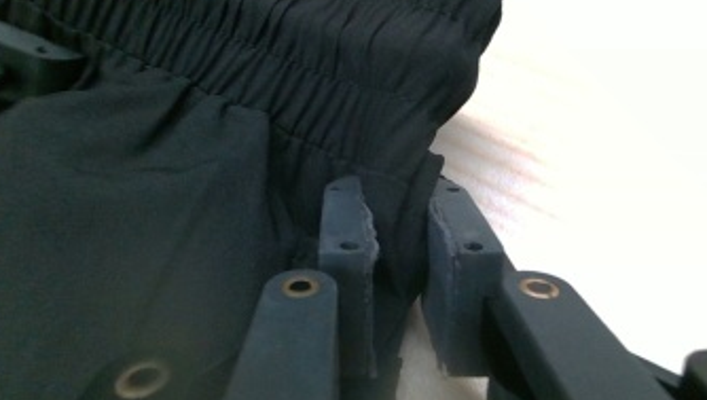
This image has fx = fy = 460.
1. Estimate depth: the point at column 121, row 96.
~15 centimetres.
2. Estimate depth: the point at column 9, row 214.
~12 centimetres.
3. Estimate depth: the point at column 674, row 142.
~15 centimetres.
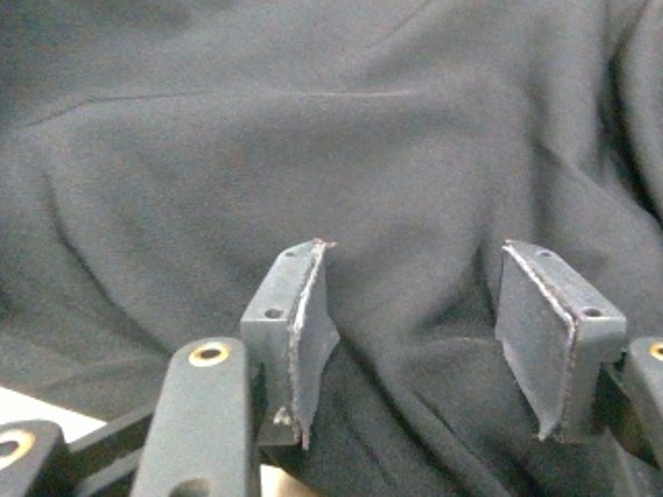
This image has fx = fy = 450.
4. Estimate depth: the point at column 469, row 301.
~14 centimetres.
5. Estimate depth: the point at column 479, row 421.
~10 centimetres.
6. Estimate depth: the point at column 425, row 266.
~14 centimetres.
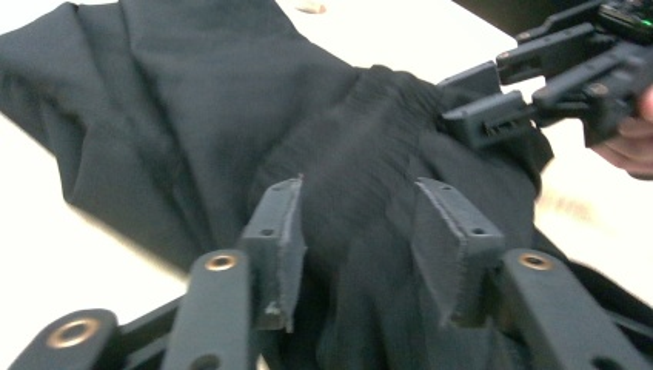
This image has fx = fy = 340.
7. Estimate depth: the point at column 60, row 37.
~20 centimetres.
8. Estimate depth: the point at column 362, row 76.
~23 centimetres.
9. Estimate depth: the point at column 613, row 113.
~15 centimetres.
